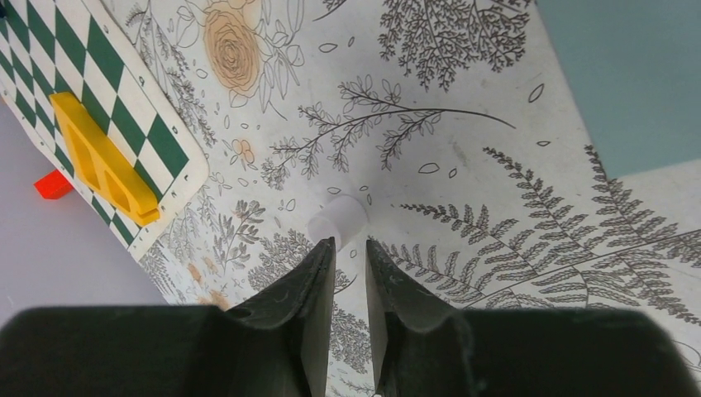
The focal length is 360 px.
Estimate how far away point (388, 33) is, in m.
0.117
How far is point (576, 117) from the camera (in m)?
0.096
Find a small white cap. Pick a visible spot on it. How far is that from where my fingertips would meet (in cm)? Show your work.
Where the fingertips would meet: at (346, 247), depth ≈ 14.9 cm
Small white cap: at (339, 221), depth ≈ 15.8 cm
Ahead = object depth − fingertip depth = 15.8 − 14.9 = 0.9 cm
Right of the fingertips ≈ -0.4 cm
Down from the fingertips ≈ -1.0 cm
Distance = √(ahead² + right² + down²) = √(0.9² + (-0.4)² + (-1.0)²) = 1.4 cm
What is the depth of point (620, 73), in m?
0.086
